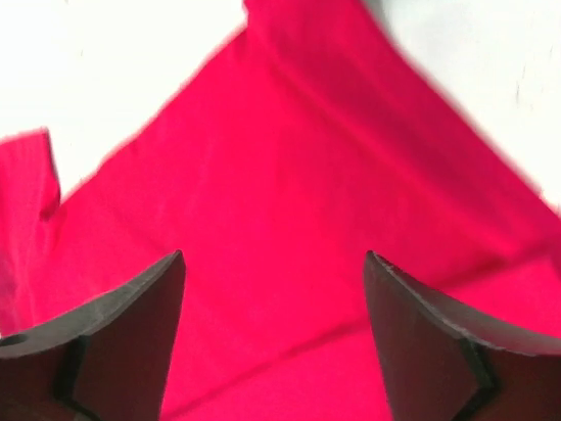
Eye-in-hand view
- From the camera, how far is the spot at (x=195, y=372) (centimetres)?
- about 36.4 centimetres
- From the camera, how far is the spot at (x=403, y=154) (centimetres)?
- about 24.5 centimetres
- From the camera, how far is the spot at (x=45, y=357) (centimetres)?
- about 6.1 centimetres
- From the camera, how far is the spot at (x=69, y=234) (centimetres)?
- about 42.7 centimetres
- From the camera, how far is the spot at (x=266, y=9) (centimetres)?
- about 24.3 centimetres
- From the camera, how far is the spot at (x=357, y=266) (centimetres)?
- about 27.1 centimetres
